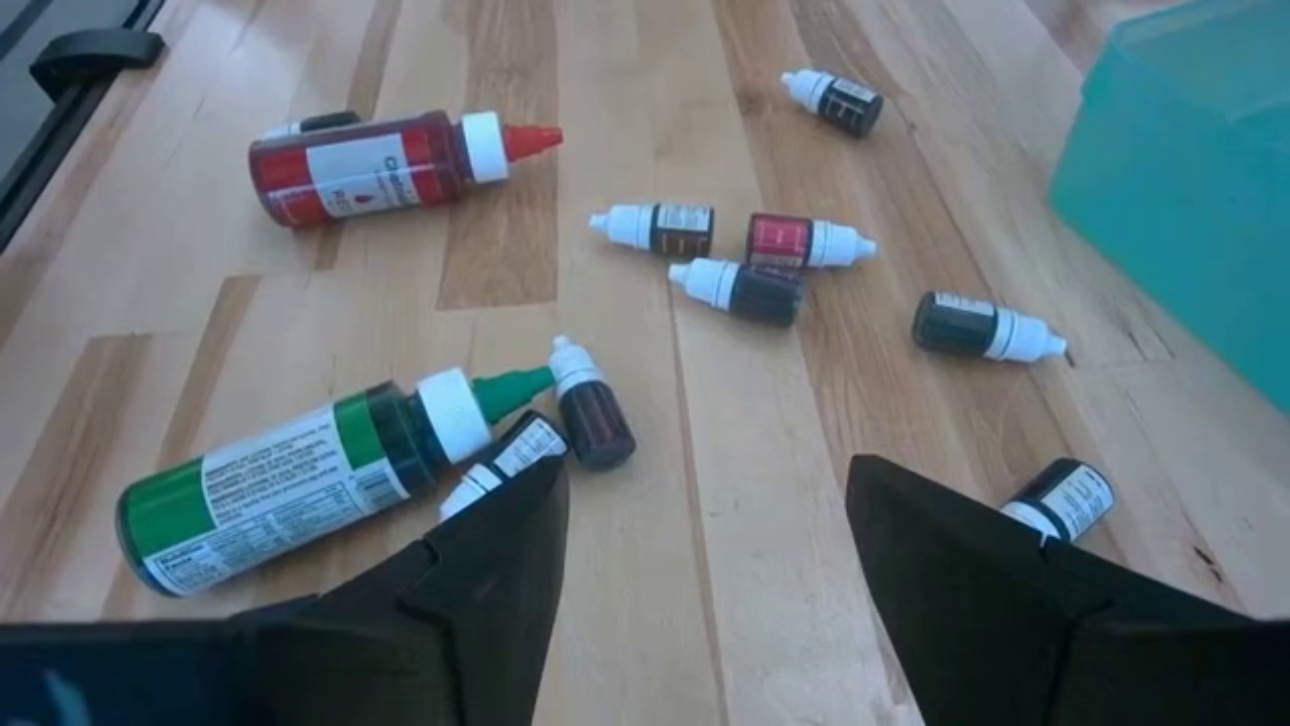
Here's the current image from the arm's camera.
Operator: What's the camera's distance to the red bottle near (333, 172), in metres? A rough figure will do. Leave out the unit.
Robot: 0.25
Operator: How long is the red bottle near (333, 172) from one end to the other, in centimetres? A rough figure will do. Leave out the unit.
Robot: 12
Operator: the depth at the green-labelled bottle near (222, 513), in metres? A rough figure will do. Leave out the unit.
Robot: 0.17
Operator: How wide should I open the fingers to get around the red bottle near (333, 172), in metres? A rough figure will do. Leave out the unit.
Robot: 0.03
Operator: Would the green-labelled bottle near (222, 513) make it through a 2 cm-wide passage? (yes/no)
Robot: no
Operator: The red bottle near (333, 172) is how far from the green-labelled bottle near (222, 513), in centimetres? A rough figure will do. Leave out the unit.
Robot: 14
